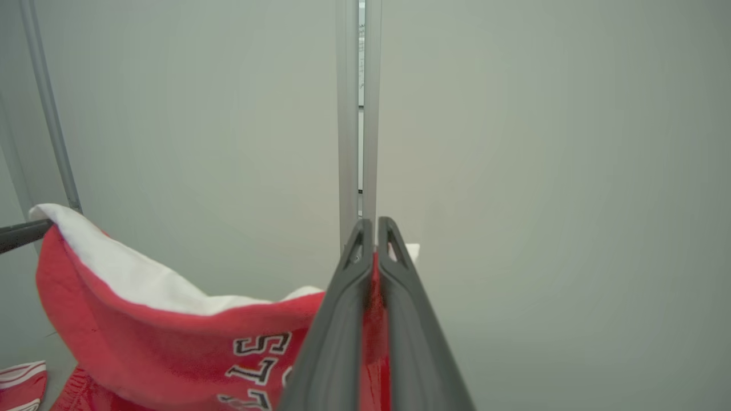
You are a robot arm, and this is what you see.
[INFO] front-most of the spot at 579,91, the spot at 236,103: The spot at 579,91.
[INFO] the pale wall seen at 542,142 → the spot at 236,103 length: 528 millimeters.
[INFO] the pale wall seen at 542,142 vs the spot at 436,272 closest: The pale wall seen at 542,142.
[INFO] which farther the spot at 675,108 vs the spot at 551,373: The spot at 551,373.
